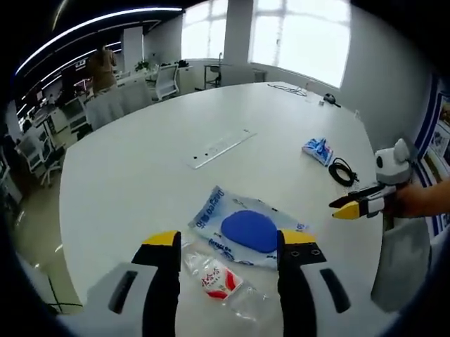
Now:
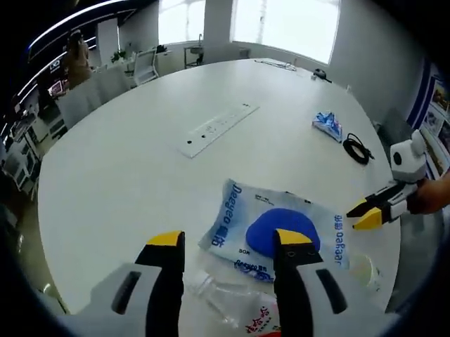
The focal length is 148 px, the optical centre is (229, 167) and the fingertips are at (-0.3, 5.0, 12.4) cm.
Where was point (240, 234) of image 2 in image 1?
[217, 223]
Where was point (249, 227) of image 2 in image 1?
[224, 219]
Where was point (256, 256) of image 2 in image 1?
[225, 240]
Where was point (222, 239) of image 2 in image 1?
[204, 224]
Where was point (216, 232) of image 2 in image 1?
[201, 217]
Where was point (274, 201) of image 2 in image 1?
[247, 205]
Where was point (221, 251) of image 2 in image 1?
[201, 231]
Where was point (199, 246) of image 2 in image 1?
[188, 225]
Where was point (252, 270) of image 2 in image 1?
[220, 248]
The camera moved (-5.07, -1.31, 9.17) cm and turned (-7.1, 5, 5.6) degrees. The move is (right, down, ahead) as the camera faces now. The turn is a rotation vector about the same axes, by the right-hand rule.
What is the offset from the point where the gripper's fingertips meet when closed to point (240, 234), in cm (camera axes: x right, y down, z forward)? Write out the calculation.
Match in image 1: (217, 223)
Lens distortion: small
Without the rotation = (217, 223) rotated by (7.1, -5, -5.6) degrees = (209, 205)
Parallax in x = 209 - 240 = -31 px
Pixels from centre = 209 - 229 = -20 px
Depth = (focal length × move right - pixels from centre × move ahead) / parallax = (148 × (-5.07) - (-20) × 9.17) / (-31) = (-750.36 - (-183.4)) / (-31) = -566.96 / (-31) = 18.3 cm
Right of the camera ≈ 1.5 cm
Down from the camera ≈ 9.0 cm
From the fingertips = (right, down, depth) - fingertips = (1.5, 9.0, 18.3) - (-0.3, 5.0, 12.4) = (1.8, 4.0, 5.9) cm
Between the fingers? no
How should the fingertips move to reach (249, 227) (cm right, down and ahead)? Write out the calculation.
Match in image 1: (224, 219)
Lens distortion: small
Without the rotation = (224, 219) rotated by (7.1, -5, -5.6) degrees = (215, 200)
Parallax in x = 215 - 249 = -34 px
Pixels from centre = 215 - 229 = -14 px
Depth = (focal length × move right - pixels from centre × move ahead) / parallax = (148 × (-5.07) - (-14) × 9.17) / (-34) = (-750.36 - (-128.38)) / (-34) = -621.98 / (-34) = 18.3 cm
Right of the camera ≈ 2.6 cm
Down from the camera ≈ 7.9 cm
From the fingertips = (right, down, depth) - fingertips = (2.6, 7.9, 18.3) - (-0.3, 5.0, 12.4) = (2.9, 2.9, 5.9) cm
Between the fingers? no
